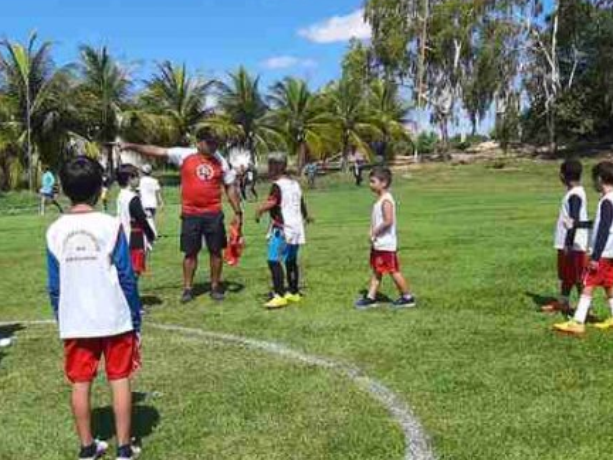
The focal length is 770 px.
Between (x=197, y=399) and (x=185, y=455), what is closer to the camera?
(x=185, y=455)

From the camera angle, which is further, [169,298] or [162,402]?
[169,298]

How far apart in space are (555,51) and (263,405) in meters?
52.1

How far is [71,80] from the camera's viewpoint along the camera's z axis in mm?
41443

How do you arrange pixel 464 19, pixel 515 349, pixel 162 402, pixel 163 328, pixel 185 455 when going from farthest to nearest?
pixel 464 19 > pixel 163 328 > pixel 515 349 > pixel 162 402 > pixel 185 455

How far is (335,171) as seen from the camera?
5550 cm

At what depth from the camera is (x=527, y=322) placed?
7.84 meters

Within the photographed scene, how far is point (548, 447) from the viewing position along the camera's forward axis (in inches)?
175

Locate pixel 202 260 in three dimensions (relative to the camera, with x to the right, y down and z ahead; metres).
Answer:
(-1.86, 0.55, 13.70)

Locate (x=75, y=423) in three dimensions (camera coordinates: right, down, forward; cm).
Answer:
(-146, 123, 477)

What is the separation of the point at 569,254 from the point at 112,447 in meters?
5.32

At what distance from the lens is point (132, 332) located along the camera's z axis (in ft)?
14.4

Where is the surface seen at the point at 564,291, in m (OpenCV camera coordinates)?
(2.67, 0.65, 8.19)

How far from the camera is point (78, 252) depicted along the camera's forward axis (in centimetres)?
419

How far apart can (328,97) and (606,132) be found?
19.4m

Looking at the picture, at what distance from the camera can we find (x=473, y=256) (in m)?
12.8

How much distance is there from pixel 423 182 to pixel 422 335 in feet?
119

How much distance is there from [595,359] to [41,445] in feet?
14.3

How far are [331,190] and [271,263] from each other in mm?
31449

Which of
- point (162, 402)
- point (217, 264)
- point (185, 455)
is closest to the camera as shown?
point (185, 455)

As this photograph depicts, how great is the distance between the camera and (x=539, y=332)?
7389 millimetres

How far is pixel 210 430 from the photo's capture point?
16.1ft
